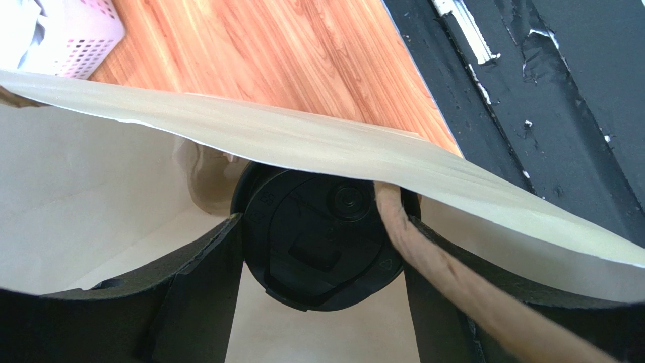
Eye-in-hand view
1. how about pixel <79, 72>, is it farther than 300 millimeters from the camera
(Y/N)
Y
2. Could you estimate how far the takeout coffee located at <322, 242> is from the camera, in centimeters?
14.2 centimeters
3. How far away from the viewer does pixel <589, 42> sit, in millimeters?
249 millimeters
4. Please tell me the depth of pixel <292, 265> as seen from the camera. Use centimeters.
14.5 centimeters
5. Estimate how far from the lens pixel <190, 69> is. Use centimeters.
42.4 centimeters
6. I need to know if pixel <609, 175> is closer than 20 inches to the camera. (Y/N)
Y
